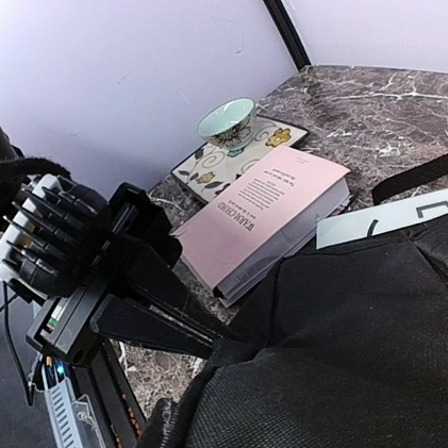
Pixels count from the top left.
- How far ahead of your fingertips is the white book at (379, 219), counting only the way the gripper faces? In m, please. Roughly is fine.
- 0.26 meters
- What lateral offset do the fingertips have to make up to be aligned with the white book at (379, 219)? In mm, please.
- right 198 millimeters
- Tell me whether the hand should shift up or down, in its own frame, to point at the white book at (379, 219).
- down
